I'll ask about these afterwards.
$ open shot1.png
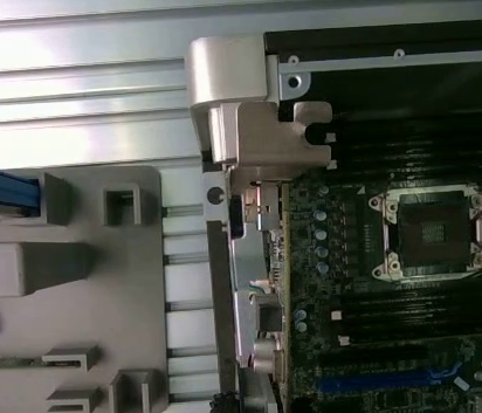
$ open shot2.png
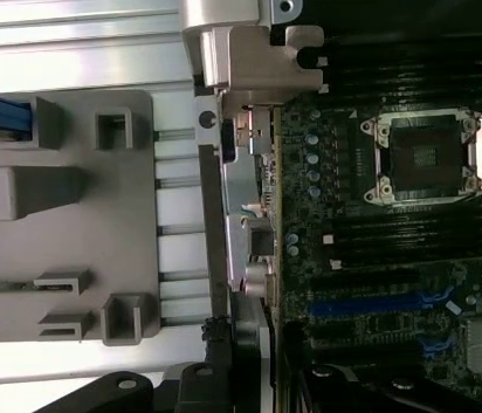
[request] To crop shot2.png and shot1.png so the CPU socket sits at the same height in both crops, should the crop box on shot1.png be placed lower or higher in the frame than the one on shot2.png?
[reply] Lower.
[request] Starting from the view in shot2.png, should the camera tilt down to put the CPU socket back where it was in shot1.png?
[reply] No.
